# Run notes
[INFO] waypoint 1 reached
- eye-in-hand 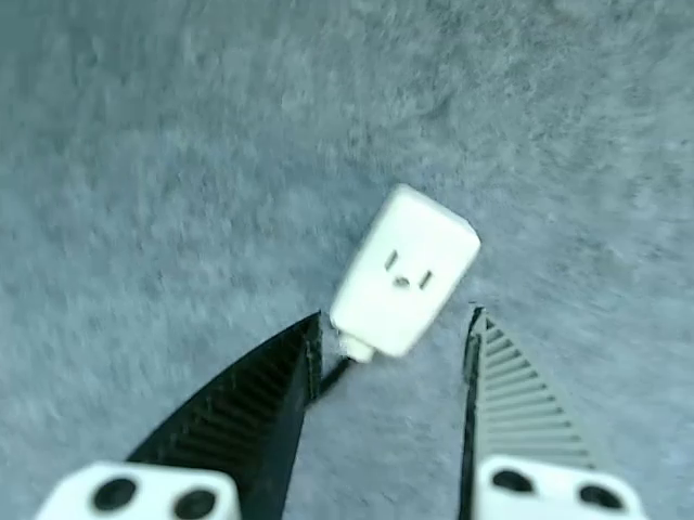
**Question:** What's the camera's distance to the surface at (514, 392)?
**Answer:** around 4 in

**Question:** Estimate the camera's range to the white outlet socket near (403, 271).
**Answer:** around 6 in

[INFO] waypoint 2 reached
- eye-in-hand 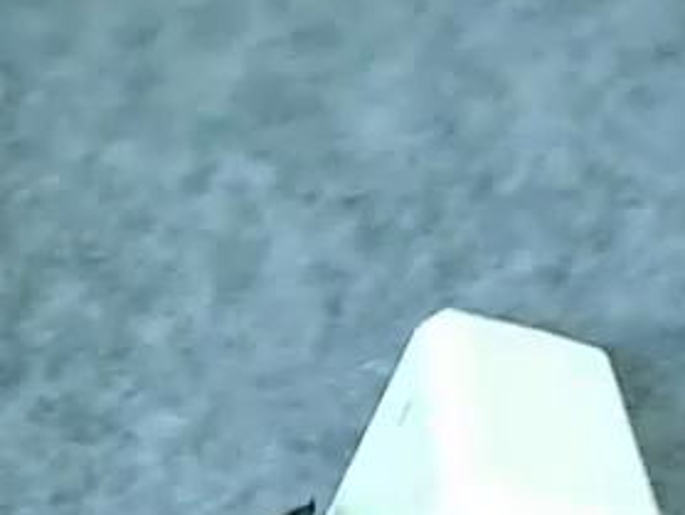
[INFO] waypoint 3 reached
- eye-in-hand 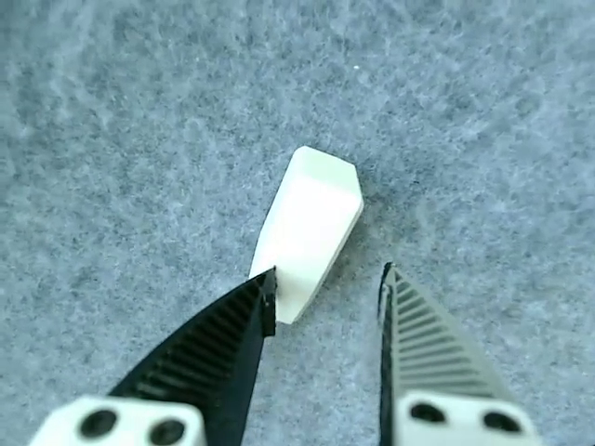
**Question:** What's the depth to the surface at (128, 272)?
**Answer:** around 6 in

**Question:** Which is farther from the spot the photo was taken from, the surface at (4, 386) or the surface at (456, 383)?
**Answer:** the surface at (4, 386)

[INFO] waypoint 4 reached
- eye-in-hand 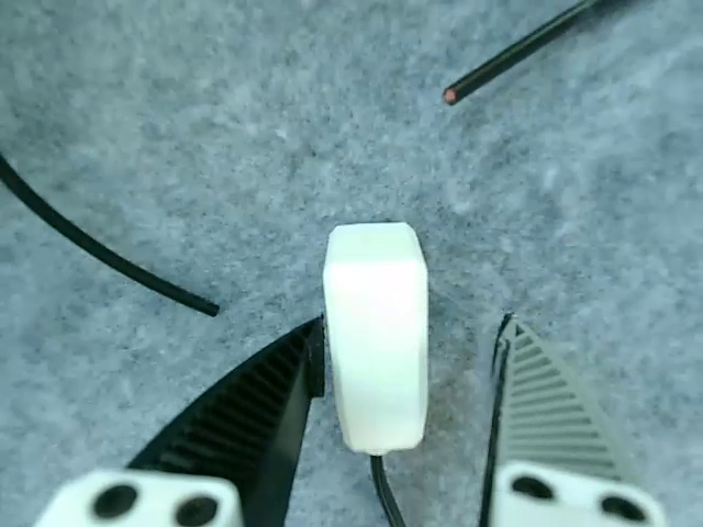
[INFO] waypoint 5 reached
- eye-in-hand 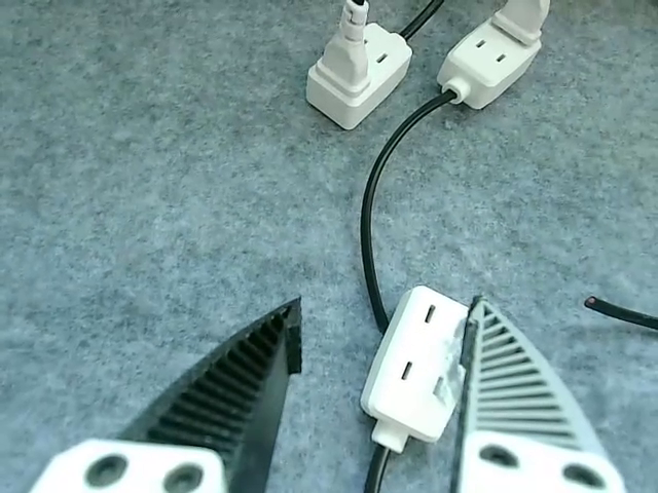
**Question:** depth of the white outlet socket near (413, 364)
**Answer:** around 6 in

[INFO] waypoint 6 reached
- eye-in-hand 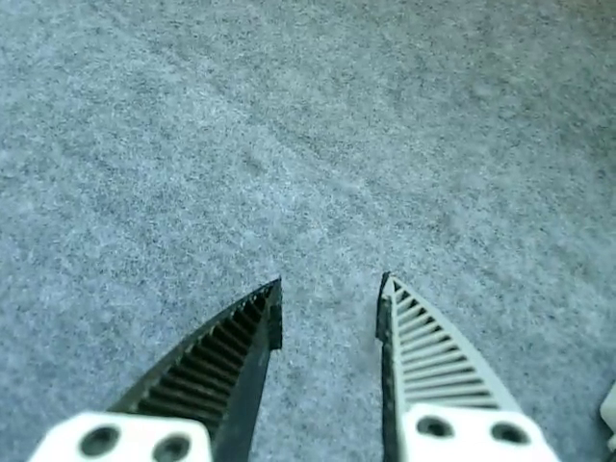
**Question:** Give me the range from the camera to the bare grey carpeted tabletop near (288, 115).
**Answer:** around 8 in

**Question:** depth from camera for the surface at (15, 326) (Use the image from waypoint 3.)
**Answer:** around 7 in

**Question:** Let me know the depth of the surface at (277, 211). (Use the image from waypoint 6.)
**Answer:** around 7 in

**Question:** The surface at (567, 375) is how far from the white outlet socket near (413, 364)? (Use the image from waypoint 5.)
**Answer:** around 3 in

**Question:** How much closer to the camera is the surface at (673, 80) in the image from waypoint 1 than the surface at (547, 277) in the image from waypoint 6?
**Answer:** 2 in

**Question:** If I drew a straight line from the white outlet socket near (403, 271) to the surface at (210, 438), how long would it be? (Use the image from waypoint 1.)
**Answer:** around 3 in

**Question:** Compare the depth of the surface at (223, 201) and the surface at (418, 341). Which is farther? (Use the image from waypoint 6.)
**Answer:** the surface at (223, 201)

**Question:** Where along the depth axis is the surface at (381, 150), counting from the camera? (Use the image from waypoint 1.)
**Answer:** around 6 in

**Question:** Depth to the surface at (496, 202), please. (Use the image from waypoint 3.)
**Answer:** around 6 in

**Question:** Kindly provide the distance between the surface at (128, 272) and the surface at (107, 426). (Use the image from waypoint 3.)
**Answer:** around 4 in

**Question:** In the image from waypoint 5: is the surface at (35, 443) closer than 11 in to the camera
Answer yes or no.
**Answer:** yes

